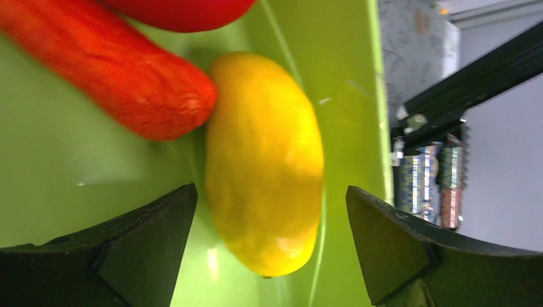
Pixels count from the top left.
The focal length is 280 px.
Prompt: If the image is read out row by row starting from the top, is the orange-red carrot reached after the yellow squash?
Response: No

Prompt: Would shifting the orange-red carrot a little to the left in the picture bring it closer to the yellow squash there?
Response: No

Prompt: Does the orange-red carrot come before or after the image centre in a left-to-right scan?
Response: Before

